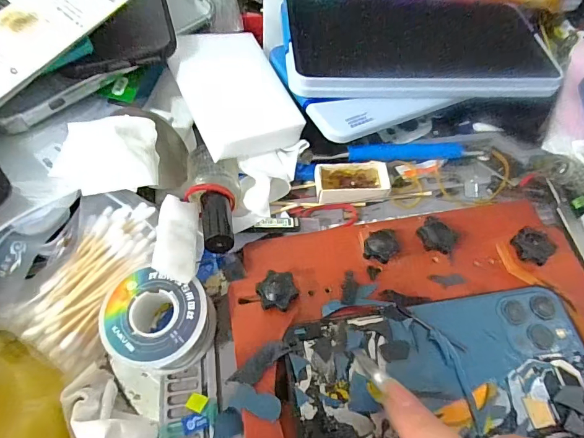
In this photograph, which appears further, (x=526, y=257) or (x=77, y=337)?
(x=526, y=257)

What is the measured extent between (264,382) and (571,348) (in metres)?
0.166

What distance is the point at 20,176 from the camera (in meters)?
0.219

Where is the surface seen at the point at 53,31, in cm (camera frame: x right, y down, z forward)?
(-13.9, -10.9, 23.6)

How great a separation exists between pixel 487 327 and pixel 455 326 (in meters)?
0.018

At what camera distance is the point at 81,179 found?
22.7 centimetres

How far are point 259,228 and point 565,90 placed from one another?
255 millimetres

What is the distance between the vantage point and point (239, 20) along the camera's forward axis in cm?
30.9

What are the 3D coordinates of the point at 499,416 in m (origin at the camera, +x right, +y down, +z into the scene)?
(0.104, 0.099, 0.203)

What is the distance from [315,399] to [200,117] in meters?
0.180

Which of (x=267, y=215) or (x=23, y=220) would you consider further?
(x=267, y=215)

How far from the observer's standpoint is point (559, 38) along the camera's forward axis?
36.9 cm

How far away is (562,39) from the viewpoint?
36.7 cm

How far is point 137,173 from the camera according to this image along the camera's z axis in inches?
9.43

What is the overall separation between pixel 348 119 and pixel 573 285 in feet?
0.546

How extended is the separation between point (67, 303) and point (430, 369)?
19.6 cm

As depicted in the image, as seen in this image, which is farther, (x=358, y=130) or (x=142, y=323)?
(x=358, y=130)

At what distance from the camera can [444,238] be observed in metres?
0.241

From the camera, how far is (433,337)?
8.63 inches

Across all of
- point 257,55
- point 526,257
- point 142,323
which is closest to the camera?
point 142,323

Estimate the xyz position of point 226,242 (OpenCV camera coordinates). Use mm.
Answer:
(-37, 13, 228)

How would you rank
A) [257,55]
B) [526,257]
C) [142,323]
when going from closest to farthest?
1. [142,323]
2. [526,257]
3. [257,55]

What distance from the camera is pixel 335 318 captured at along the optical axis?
0.226 meters
